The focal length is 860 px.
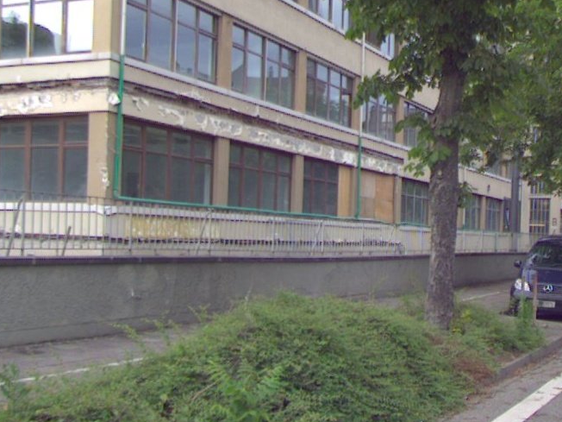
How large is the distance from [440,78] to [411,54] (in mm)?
519

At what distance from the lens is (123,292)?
37.8 ft

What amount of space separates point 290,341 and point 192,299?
256 inches

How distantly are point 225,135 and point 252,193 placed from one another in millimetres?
6486

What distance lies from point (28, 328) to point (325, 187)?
94.1ft

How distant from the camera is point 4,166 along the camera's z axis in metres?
29.8

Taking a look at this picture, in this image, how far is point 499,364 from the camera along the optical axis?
32.8 ft

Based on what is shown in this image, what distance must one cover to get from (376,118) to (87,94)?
67.9 feet

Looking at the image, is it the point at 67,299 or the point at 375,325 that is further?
the point at 67,299

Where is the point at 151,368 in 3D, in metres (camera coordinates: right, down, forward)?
(-0.96, 1.13, 6.43)

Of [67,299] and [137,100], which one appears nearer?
[67,299]

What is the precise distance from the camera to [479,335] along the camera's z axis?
10.9 metres

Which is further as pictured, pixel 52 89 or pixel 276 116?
pixel 276 116

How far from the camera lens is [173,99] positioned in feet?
91.9

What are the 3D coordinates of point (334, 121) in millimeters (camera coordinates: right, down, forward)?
(2668, -4168, 41335)

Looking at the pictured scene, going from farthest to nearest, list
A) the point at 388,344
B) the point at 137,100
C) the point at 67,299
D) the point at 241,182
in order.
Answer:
the point at 241,182
the point at 137,100
the point at 67,299
the point at 388,344

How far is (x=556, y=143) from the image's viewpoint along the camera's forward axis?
2004cm

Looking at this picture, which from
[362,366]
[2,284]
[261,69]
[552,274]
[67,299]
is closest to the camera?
[362,366]

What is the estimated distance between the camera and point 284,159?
3563 centimetres

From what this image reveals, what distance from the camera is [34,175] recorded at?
102ft

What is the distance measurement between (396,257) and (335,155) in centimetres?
1872

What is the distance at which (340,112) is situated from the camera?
4101cm

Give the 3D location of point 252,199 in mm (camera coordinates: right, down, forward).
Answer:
(-1130, -464, 36512)
